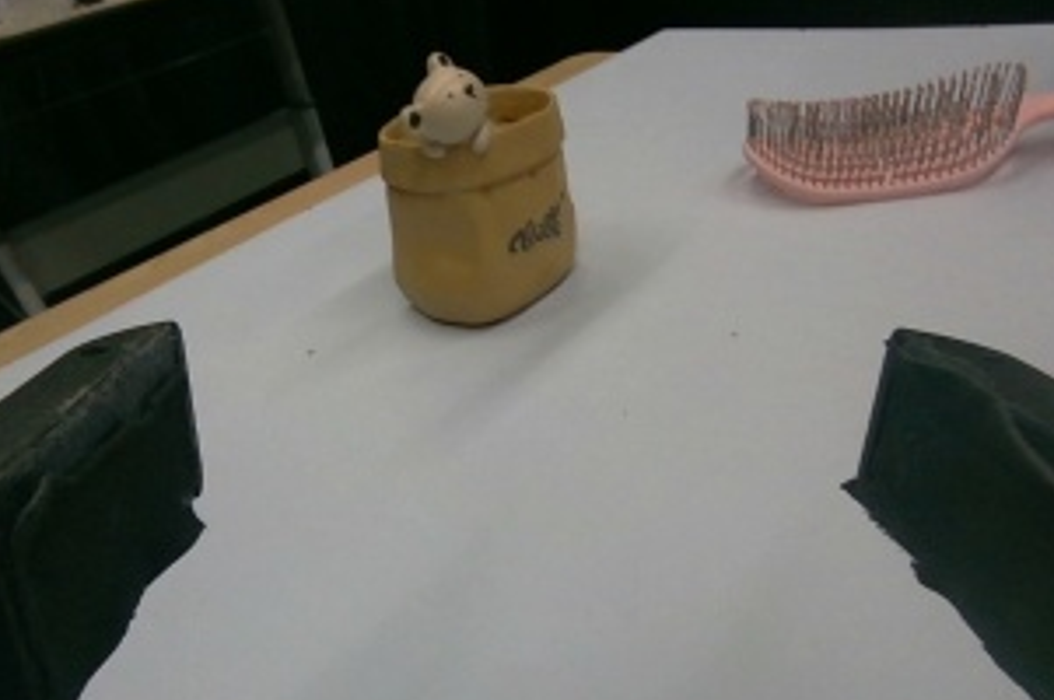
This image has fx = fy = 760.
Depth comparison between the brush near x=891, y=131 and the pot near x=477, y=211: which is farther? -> Of the pair the brush near x=891, y=131 and the pot near x=477, y=211, the one farther out is the brush.
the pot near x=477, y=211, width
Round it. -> The real-world width of the pot near x=477, y=211 is close to 7 cm.
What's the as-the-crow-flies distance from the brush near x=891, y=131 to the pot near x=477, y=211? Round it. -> The actual distance between the brush near x=891, y=131 and the pot near x=477, y=211 is close to 22 cm.
